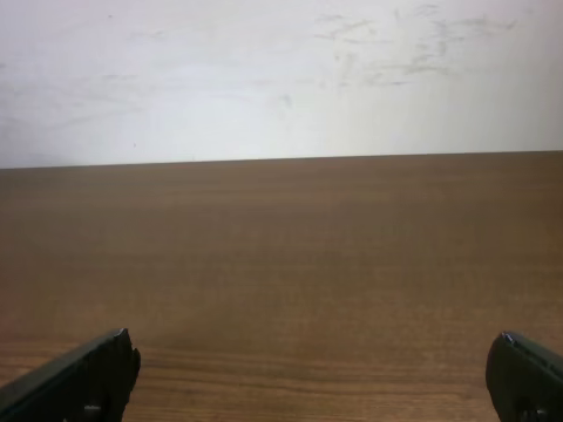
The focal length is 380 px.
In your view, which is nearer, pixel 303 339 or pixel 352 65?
pixel 303 339

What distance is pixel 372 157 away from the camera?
60.4 centimetres

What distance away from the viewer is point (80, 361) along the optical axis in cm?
7.7

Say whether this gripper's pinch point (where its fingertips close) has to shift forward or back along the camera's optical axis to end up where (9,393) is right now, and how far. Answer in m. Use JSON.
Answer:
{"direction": "back", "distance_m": 0.030}

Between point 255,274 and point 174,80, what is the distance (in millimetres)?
362

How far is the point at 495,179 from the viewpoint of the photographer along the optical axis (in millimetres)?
499

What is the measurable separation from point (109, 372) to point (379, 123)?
56.0 cm

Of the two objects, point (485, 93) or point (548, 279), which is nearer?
point (548, 279)

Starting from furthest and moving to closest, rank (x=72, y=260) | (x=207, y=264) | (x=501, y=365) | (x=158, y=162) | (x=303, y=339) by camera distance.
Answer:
(x=158, y=162) > (x=72, y=260) > (x=207, y=264) > (x=303, y=339) > (x=501, y=365)

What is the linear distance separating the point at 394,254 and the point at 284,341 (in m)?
0.151

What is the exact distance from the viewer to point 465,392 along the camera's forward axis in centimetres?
25.2

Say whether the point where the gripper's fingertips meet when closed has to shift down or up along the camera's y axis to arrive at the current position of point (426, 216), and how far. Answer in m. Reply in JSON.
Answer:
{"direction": "up", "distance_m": 0.028}

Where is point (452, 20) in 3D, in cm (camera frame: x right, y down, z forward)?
(23.3, -26.0, 49.7)

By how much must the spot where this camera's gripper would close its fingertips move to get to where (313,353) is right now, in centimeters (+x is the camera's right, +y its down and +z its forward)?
(1.8, 7.7, 20.3)

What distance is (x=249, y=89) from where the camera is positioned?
0.585m

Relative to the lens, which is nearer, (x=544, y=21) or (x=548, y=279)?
(x=548, y=279)

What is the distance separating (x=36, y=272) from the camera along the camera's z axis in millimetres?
433

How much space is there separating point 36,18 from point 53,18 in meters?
0.025

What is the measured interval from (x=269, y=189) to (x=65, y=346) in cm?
30.3

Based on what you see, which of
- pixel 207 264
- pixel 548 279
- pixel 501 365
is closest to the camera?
pixel 501 365

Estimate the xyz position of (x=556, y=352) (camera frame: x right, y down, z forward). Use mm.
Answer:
(206, 106, 268)

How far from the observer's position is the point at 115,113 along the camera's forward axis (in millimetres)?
635

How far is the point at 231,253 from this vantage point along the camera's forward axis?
42.2 centimetres

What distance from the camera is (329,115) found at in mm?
588

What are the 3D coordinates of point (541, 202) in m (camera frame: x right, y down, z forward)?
(0.320, -0.011, 0.442)

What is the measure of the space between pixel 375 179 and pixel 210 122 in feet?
0.918

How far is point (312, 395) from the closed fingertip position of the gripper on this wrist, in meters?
0.197
